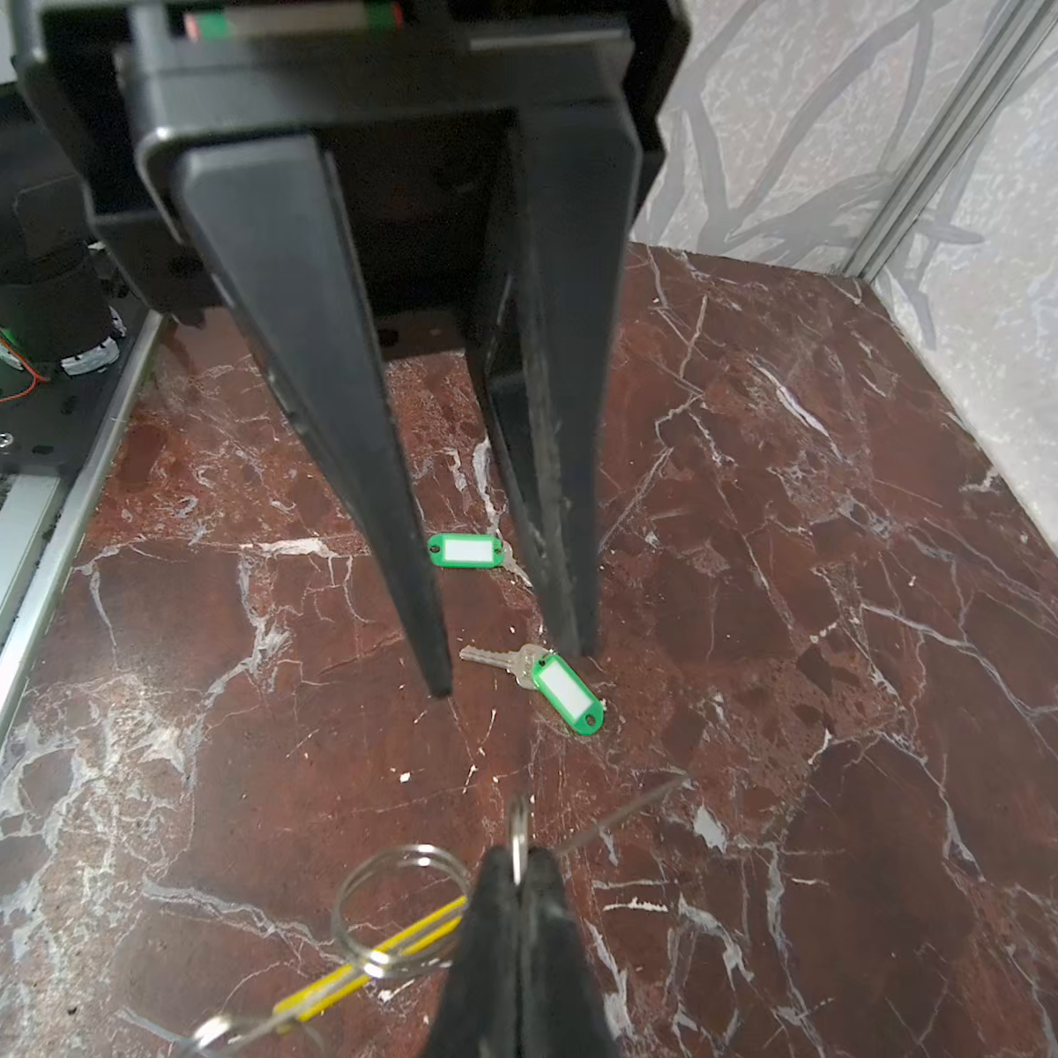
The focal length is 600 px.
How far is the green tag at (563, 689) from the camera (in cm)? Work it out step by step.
Actual size ≈ 4.7 cm
Edges: (538, 662), (599, 729)
Apparent size = sqrt((599 - 538)^2 + (729 - 662)^2) = 91 px
Distance from the camera = focal length * actual size / apparent size = 600 * 4.7 / 91 = 31.0 cm
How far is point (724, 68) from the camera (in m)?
0.58
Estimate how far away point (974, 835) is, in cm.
33.7
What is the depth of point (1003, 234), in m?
0.58
